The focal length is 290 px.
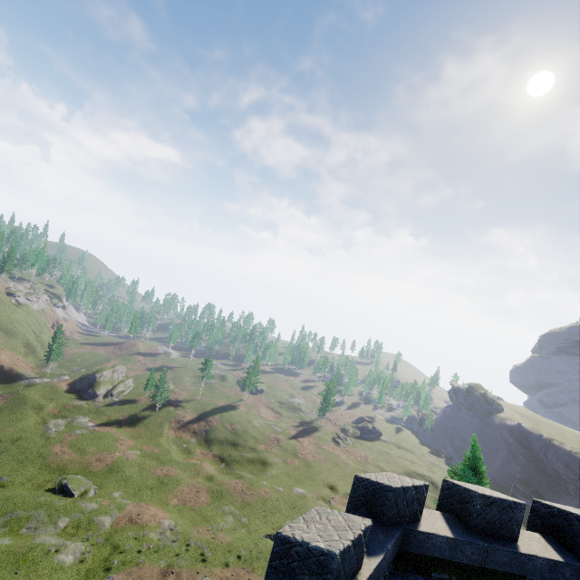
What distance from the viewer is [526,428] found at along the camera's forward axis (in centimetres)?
7894

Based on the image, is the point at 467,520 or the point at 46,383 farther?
the point at 46,383

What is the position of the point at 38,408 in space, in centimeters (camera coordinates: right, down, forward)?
(-4910, 2309, 5662)

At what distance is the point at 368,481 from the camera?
296 inches

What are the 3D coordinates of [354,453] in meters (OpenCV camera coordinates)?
(16.32, 41.21, 73.06)

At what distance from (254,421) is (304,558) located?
78.3m

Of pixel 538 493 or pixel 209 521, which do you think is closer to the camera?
pixel 209 521

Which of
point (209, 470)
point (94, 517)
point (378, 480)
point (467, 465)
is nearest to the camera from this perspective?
point (378, 480)

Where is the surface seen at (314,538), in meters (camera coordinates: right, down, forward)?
(0.44, 4.37, 5.09)

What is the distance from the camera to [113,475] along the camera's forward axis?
44.3 meters

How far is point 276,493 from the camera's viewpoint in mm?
49281

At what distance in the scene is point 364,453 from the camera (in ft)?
244

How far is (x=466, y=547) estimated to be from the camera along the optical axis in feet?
23.5

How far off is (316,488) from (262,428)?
23.5 metres

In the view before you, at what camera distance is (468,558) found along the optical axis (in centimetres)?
714

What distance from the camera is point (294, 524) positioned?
5645mm

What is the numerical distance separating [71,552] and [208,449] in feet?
121

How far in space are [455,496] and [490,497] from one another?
1.00m

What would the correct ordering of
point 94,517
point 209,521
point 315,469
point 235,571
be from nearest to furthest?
point 235,571, point 94,517, point 209,521, point 315,469

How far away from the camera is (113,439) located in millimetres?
54250

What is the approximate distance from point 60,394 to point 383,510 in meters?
78.9

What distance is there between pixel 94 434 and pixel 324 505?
4376 cm

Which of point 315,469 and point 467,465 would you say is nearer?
point 467,465
